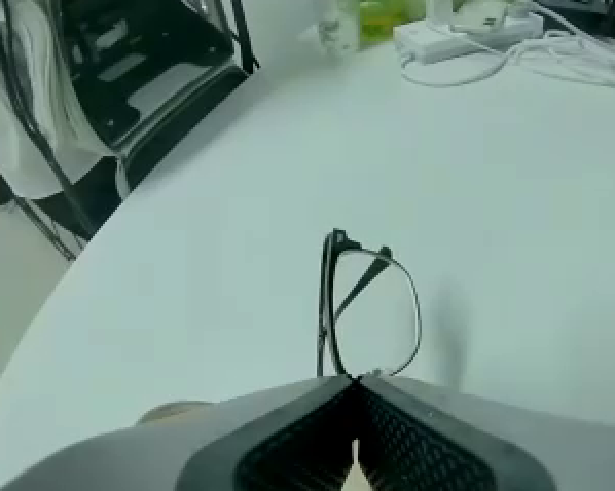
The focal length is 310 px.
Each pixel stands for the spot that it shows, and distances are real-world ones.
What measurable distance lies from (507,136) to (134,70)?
481 mm

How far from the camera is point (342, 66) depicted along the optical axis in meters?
0.42

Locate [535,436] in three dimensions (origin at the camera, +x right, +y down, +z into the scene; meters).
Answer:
(0.053, 0.048, 0.057)

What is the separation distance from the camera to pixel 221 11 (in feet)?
1.35

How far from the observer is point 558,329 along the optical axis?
163 mm

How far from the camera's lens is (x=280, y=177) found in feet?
1.02

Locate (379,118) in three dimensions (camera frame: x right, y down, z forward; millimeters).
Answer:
(79, -144, 326)

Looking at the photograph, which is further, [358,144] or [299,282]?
[358,144]

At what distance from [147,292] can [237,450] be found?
250 millimetres

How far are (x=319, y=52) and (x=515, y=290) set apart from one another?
0.47 m

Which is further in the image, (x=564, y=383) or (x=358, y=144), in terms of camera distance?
(x=358, y=144)

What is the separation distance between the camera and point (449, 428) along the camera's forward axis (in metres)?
0.07

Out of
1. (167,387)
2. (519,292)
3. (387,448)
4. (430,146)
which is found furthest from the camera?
(430,146)

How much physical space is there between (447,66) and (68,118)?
18.18 inches

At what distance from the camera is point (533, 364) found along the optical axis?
0.16m

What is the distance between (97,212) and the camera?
409 mm

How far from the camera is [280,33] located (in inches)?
32.00

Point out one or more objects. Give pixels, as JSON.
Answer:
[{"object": "case", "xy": [177, 416]}, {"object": "glasses", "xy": [369, 309]}]
